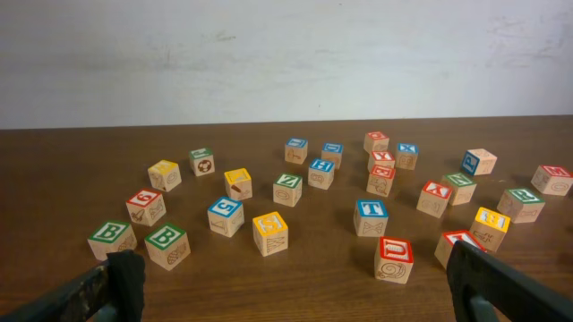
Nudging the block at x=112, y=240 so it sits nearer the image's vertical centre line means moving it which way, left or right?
Right
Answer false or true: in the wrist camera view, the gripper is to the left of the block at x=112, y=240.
False
